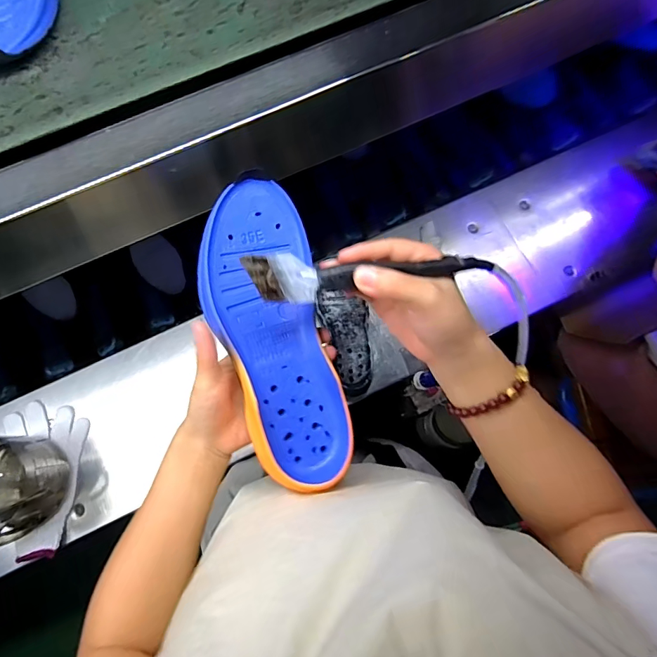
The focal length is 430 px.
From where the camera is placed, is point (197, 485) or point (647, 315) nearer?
point (197, 485)

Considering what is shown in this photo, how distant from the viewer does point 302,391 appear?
0.350 m

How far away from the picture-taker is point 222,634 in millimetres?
226

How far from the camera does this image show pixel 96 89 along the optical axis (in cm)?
30.8

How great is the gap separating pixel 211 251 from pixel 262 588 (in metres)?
0.229

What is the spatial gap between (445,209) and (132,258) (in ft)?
1.830

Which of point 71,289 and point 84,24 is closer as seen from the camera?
point 84,24

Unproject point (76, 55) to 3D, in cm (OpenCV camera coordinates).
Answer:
(-19.9, -21.5, 31.3)

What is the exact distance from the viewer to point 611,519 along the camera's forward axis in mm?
344

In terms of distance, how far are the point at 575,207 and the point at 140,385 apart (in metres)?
0.838

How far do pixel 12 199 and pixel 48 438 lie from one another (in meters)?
0.474

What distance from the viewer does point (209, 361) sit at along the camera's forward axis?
30.5 centimetres

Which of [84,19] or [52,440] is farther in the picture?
[52,440]

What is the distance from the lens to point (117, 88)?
0.310 m

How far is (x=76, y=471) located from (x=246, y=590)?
503mm

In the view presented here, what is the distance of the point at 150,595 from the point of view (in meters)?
0.312

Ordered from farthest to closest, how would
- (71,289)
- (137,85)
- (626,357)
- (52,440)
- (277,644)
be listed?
(626,357) → (71,289) → (52,440) → (137,85) → (277,644)

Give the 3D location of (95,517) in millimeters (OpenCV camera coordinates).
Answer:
(-364, 295, 626)

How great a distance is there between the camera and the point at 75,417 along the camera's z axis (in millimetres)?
631

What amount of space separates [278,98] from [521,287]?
627 mm

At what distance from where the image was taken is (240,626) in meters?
0.228

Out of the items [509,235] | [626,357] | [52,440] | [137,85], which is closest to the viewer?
[137,85]

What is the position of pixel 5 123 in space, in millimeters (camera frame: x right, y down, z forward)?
(-245, -154, 293)
